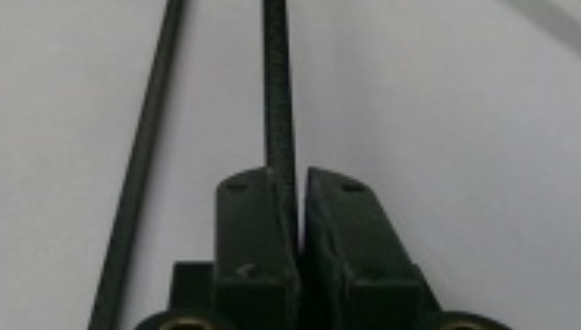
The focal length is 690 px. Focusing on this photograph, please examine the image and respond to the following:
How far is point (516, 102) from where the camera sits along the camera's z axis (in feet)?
0.546

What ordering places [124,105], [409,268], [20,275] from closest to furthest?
[409,268] < [20,275] < [124,105]

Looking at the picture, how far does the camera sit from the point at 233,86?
0.550 feet

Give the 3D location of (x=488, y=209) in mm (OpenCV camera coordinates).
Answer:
(42, 10, 152)

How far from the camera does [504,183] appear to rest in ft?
0.509

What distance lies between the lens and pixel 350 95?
0.167 metres

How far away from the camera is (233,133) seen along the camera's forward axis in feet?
0.527

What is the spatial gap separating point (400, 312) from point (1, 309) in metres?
0.097

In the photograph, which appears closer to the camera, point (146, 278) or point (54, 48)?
point (146, 278)

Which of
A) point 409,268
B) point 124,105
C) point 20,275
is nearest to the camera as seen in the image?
point 409,268

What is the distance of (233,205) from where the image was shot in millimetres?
90

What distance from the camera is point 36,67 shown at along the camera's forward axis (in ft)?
0.557

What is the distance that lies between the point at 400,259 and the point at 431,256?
7.2 centimetres

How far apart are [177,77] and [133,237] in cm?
4.4

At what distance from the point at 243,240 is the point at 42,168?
0.090 meters

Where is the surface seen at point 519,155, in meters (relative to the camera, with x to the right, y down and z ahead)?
(0.051, -0.002, 0.159)

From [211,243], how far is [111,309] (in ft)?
0.083

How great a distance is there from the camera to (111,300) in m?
0.139

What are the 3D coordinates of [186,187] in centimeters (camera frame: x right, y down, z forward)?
(-2.4, 0.5, 15.3)

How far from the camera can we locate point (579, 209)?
15.2 centimetres

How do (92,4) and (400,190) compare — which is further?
(92,4)

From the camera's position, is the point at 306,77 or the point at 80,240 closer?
the point at 80,240
